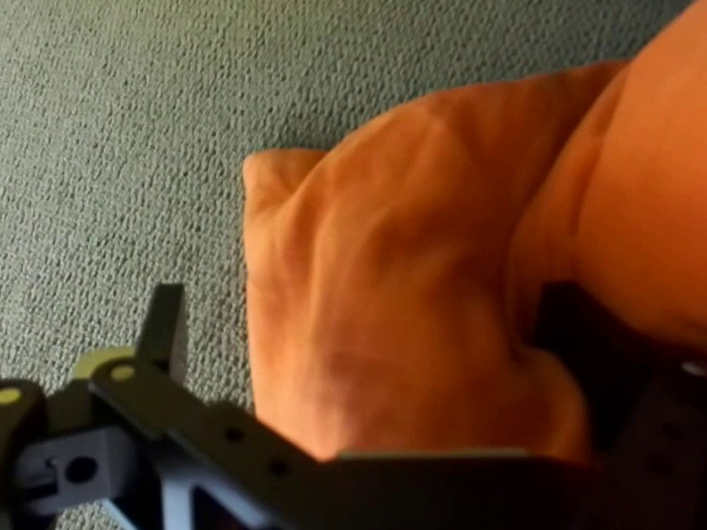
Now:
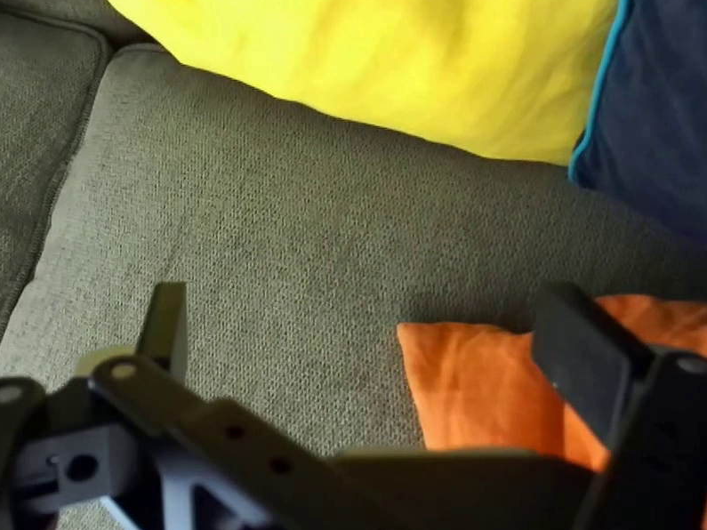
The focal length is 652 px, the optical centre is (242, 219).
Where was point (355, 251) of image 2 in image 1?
[201, 65]
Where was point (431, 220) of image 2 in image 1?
[329, 13]
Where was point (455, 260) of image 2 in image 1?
[364, 61]
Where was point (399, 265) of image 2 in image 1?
[269, 76]
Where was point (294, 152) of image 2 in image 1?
out of view
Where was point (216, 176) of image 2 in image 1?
[23, 1]
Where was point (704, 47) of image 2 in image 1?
out of view
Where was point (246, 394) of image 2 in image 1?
out of view
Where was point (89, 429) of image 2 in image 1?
on the gripper
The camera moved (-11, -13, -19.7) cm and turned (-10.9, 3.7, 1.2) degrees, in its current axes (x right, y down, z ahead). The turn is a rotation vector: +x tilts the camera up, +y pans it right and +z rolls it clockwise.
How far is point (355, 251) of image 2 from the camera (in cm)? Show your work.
In image 1: (201, 65)
Lens distortion: small
Corrected for the turn = (201, 65) rotated by (10.9, -3.7, -1.2) degrees = (149, -74)
Parallax in y = -74 − 251 = -325 px
Pixels from centre = -74 − 219 = -293 px
Depth = (focal length × move down − pixels from centre × move ahead) / parallax = (652 × (-13) − (-293) × (-19.7)) / (-325) = (-8476 − 5772.1) / (-325) = -14248.1 / (-325) = 43.8 cm
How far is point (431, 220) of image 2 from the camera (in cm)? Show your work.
In image 1: (329, 13)
Lens distortion: small
Corrected for the turn = (329, 13) rotated by (10.9, -3.7, -1.2) degrees = (286, -134)
Parallax in y = -134 − 220 = -354 px
Pixels from centre = -134 − 219 = -353 px
Depth = (focal length × move down − pixels from centre × move ahead) / parallax = (652 × (-13) − (-353) × (-19.7)) / (-354) = (-8476 − 6954.1) / (-354) = -15430.1 / (-354) = 43.6 cm
